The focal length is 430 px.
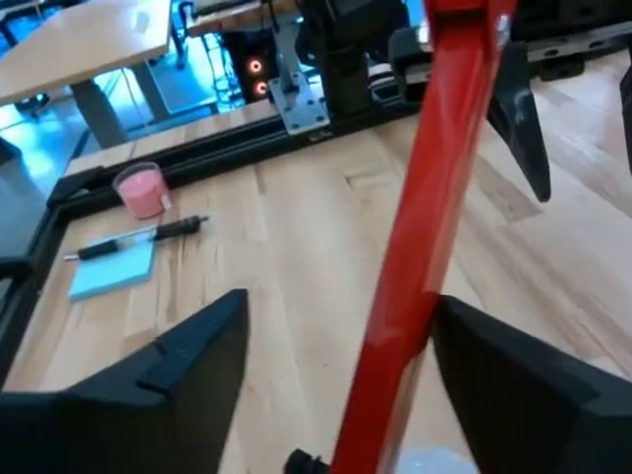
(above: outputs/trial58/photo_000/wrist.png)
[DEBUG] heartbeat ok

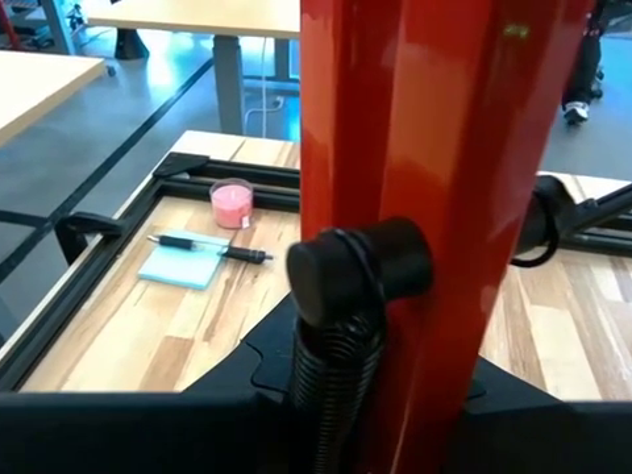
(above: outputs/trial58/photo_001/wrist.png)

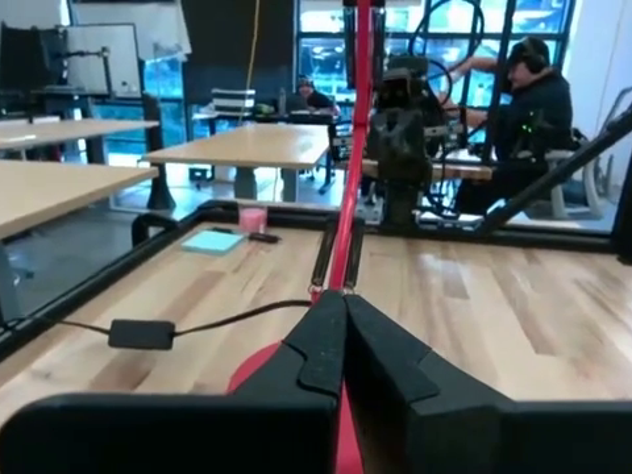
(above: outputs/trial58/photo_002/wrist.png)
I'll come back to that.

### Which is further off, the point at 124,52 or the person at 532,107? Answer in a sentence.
In this photo, of the point at 124,52 and the person at 532,107, the more distant one is the point at 124,52.

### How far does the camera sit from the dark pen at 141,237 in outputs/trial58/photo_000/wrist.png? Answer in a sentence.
The z-distance from the camera to the dark pen at 141,237 in outputs/trial58/photo_000/wrist.png is 41.5 cm.

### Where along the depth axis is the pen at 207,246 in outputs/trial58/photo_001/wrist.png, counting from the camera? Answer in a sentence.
The range from the camera to the pen at 207,246 in outputs/trial58/photo_001/wrist.png is 48.2 cm.

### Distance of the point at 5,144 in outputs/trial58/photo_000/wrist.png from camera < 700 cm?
Yep

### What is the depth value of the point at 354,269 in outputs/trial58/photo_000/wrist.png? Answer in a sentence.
From the look of it, the point at 354,269 in outputs/trial58/photo_000/wrist.png is 33.3 cm from the camera.

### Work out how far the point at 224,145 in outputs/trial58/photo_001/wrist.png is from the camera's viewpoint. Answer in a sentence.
Looking through the camera, the point at 224,145 in outputs/trial58/photo_001/wrist.png is about 67.2 cm away.

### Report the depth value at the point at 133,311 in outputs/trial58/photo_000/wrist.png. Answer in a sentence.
The point at 133,311 in outputs/trial58/photo_000/wrist.png is at a depth of 34.8 cm.

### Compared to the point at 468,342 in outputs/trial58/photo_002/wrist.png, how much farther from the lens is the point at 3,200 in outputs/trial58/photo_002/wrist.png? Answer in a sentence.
The distance from the camera to the point at 3,200 in outputs/trial58/photo_002/wrist.png exceeds that to the point at 468,342 in outputs/trial58/photo_002/wrist.png by 59.3 cm.

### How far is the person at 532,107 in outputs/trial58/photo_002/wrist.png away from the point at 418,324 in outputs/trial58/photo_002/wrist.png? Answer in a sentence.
Going straight from the person at 532,107 in outputs/trial58/photo_002/wrist.png to the point at 418,324 in outputs/trial58/photo_002/wrist.png covers 240.3 cm.

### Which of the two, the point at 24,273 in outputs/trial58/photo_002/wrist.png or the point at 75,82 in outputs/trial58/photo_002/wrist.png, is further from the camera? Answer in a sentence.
Looking at the point at 24,273 in outputs/trial58/photo_002/wrist.png and the point at 75,82 in outputs/trial58/photo_002/wrist.png, the one further back is the point at 75,82 in outputs/trial58/photo_002/wrist.png.

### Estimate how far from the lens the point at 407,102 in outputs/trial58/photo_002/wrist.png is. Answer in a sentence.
The range from the camera to the point at 407,102 in outputs/trial58/photo_002/wrist.png is 56.8 cm.

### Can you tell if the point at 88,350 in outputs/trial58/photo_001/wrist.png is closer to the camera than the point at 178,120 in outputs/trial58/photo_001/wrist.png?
Yep

